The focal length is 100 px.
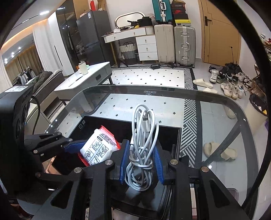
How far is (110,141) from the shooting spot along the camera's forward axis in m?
0.134

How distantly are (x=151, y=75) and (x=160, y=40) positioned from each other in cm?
65.1

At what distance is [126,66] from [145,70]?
0.522 meters

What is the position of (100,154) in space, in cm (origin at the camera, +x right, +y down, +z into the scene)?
(-5.3, 4.9, 12.3)

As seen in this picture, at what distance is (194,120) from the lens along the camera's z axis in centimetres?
66.6

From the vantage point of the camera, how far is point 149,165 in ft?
0.355

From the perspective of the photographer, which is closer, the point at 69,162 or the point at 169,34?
the point at 69,162

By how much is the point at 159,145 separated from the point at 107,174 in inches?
2.30

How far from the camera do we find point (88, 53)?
1.759 metres

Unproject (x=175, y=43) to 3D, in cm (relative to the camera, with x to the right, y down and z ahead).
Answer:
(53.7, -113.8, 124.6)

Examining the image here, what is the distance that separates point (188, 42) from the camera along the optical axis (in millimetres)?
1129

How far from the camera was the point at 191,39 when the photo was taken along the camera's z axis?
1073 millimetres

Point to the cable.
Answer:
[143,152]

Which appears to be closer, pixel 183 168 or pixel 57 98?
pixel 183 168

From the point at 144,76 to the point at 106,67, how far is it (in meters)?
0.565

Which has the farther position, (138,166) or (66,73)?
(66,73)

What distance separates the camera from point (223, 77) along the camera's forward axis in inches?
39.51

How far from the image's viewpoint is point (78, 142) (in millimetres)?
132
